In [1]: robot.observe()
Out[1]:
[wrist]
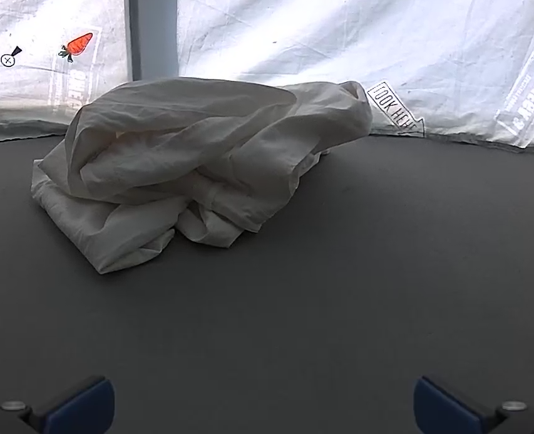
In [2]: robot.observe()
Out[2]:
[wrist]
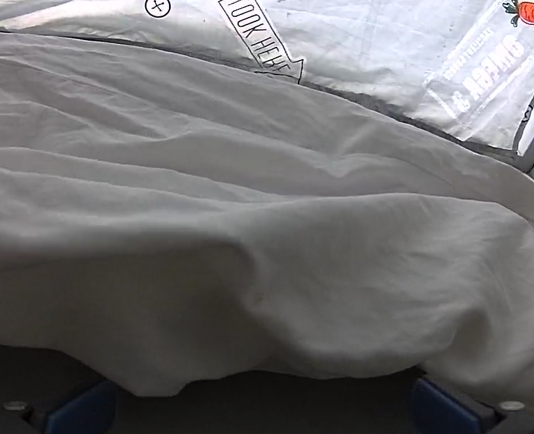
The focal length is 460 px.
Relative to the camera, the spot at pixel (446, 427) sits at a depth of 10.1 centimeters.
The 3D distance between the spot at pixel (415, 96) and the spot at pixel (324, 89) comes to 11.8 centimeters.
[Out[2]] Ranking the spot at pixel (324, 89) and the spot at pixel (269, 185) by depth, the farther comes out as the spot at pixel (324, 89).
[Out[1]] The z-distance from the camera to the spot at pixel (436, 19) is 70.4 centimeters.
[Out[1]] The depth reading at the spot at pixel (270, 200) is 53.4 centimeters.
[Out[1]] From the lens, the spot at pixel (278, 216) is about 59.1 centimeters away.
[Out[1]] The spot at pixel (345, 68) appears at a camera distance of 75.5 centimeters.
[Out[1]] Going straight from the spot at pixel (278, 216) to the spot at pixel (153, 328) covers 22.9 centimeters.
